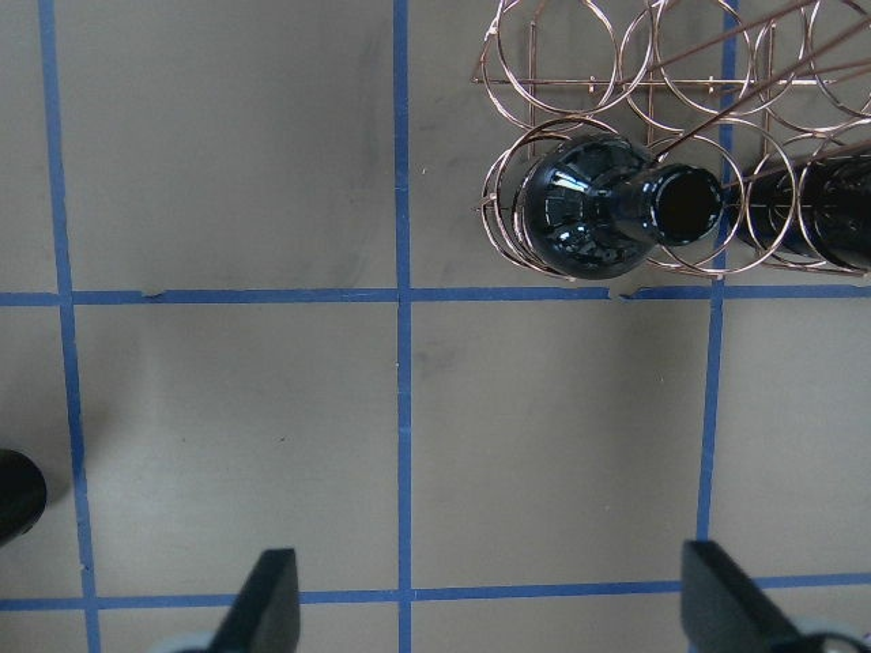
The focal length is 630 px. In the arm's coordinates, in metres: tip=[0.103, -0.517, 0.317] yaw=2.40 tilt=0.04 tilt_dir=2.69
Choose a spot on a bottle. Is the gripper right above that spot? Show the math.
Bottle: at (596, 203)
Where the gripper would land: (439, 370)
Error right in the image ≈ 0.063 m
Error up in the image ≈ 0.103 m
Image right, in the arm's axes = (cos(yaw), sin(yaw)) = (cos(2.40), sin(2.40)) = (-0.737, 0.675)
Image up, in the arm's axes = (-sin(yaw), cos(yaw)) = (-0.675, -0.737)
Move = error right · image right + error up · image up = 0.063 · (-0.737, 0.675) + 0.103 · (-0.675, -0.737) = (-0.116, -0.033) m
Goal = tip + move = (0.103, -0.517) + (-0.116, -0.033) = (-0.013, -0.550) m
Length of the move = √((-0.116)² + (-0.033)²) = 0.121 m
Lined up (within 0.02 m)? 0.121 ≥ 0.02, so no
